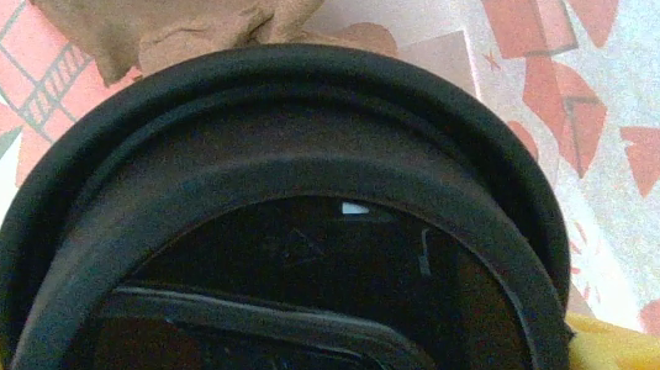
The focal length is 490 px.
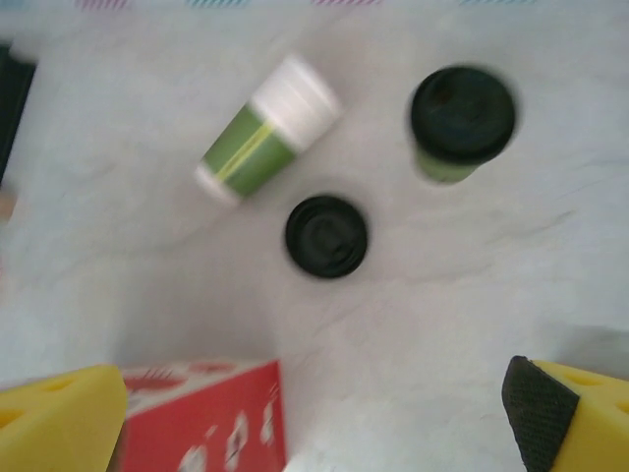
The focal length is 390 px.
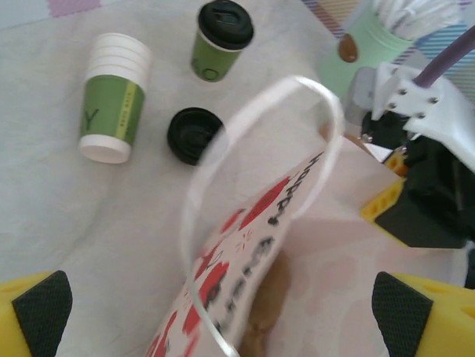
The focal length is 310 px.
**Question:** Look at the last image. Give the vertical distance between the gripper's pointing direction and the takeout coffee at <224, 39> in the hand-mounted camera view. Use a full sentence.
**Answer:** According to the wrist camera, the takeout coffee at <224, 39> sits relative to the claw's center line at 5.0 cm up.

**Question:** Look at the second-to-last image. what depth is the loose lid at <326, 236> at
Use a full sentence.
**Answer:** Relative to the camera, the loose lid at <326, 236> sits at a depth of 41.4 cm.

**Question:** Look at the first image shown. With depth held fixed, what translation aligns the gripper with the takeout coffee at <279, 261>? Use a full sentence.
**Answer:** To aim the arm at the takeout coffee at <279, 261>, jog it 0.2 cm to the left and 3.0 cm up.

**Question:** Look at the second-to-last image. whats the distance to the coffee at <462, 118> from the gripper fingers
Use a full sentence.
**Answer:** The gap from the gripper tips to the coffee at <462, 118> is around 27.7 cm.

